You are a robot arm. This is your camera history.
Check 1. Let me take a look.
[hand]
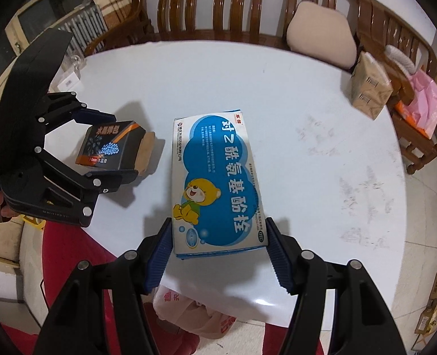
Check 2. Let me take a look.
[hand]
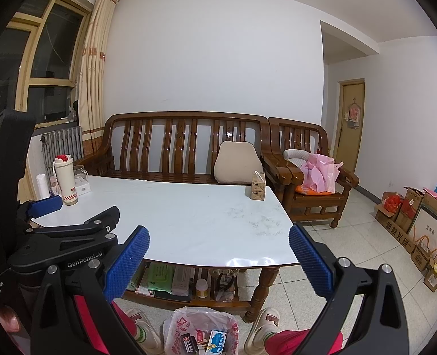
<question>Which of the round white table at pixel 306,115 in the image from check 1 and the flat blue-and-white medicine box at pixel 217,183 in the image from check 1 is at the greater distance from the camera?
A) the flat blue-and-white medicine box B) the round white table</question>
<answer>B</answer>
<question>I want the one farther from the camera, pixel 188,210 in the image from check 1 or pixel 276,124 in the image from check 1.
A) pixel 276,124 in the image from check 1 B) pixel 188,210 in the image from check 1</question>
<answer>A</answer>
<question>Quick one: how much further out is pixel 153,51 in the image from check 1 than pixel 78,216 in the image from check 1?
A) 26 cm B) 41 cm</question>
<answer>A</answer>
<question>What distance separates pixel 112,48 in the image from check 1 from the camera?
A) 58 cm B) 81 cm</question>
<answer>B</answer>
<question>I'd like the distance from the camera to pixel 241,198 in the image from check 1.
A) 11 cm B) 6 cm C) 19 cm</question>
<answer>A</answer>
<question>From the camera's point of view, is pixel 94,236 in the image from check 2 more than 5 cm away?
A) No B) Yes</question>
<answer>B</answer>
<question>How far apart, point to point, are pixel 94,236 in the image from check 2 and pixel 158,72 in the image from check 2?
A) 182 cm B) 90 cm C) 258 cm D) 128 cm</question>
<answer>A</answer>
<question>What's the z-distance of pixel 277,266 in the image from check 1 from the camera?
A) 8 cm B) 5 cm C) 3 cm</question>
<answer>A</answer>
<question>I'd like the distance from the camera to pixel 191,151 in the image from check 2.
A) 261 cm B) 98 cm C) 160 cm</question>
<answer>C</answer>
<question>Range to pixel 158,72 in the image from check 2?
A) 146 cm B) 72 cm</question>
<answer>A</answer>
